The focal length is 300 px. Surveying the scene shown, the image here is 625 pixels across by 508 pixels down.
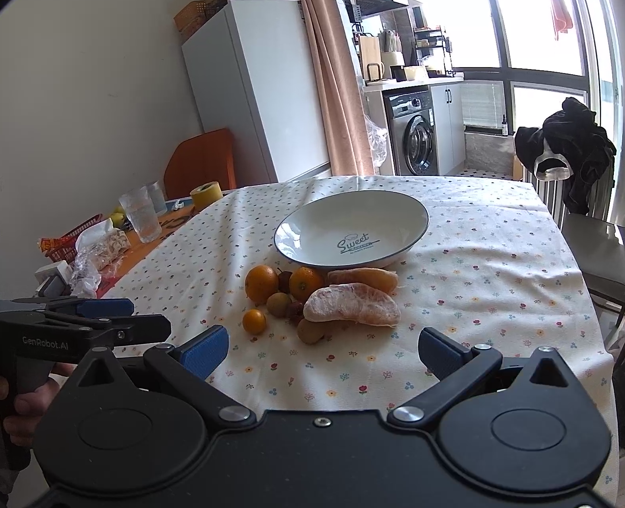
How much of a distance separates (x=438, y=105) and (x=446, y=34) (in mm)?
898

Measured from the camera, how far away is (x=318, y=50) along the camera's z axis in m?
1.133

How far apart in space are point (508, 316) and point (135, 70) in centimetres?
168.5

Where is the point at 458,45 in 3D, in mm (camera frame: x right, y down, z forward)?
(1351, -1972, 2012)

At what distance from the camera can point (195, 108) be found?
1369 mm

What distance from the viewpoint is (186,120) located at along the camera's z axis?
1.360 meters

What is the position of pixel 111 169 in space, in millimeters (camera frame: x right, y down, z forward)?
(-976, -412, 1151)

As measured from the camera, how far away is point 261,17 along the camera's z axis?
92.3 cm

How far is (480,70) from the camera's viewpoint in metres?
1.995

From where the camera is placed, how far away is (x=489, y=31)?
5.622 feet

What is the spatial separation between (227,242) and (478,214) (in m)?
0.410

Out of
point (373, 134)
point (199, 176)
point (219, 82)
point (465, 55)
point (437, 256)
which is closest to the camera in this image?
point (437, 256)

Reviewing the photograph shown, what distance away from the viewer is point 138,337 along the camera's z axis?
0.161 meters

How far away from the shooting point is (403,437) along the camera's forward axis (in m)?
0.048

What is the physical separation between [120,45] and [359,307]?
1649 millimetres

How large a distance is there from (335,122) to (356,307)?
123.7cm

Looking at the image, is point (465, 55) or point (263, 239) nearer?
point (263, 239)

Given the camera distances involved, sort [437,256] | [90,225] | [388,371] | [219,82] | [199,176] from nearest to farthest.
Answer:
1. [388,371]
2. [437,256]
3. [90,225]
4. [219,82]
5. [199,176]

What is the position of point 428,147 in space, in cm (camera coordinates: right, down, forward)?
(83.9, -77.8, 195.1)

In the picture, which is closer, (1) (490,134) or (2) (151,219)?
(2) (151,219)

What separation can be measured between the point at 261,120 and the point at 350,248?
0.908 m

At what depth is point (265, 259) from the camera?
0.431 meters

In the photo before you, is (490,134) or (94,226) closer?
(94,226)
